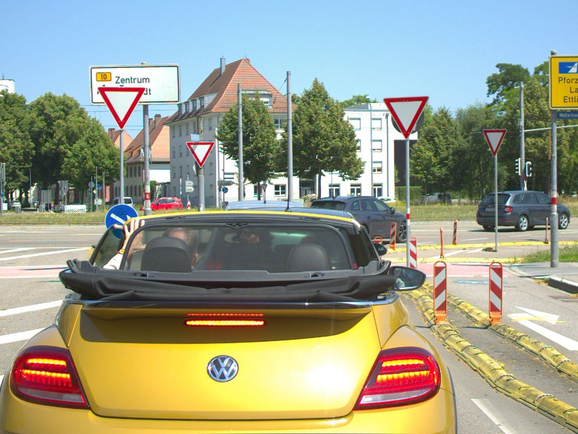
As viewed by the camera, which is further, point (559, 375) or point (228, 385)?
point (559, 375)

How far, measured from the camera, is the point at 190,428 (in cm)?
430

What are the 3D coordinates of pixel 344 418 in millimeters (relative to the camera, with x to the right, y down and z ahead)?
(196, 700, 4342)

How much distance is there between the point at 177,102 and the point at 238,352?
70.1 feet

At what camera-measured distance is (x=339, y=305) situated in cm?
485

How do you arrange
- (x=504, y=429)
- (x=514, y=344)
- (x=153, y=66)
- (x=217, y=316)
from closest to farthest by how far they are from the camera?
(x=217, y=316) < (x=504, y=429) < (x=514, y=344) < (x=153, y=66)

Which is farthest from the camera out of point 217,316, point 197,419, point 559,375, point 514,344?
point 514,344

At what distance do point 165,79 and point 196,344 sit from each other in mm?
21361

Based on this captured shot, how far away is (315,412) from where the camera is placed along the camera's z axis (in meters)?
4.34

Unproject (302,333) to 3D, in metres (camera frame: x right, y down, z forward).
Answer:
(0.05, 0.43, 4.58)

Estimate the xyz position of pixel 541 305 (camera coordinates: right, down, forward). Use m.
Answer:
(3.63, 1.26, 17.77)

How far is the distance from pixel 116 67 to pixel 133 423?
21.7 meters

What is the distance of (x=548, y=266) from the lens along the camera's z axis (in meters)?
26.3

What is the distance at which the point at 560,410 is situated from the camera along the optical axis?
343 inches

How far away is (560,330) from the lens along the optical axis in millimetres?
14517

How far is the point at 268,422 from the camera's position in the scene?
4338 millimetres

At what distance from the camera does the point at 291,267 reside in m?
5.72

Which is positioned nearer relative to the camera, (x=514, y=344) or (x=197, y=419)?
(x=197, y=419)

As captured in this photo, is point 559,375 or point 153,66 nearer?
point 559,375

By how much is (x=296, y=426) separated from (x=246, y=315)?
0.52 meters

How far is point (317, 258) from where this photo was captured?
5.75m

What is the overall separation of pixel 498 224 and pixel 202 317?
133 feet

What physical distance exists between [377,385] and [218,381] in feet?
1.94
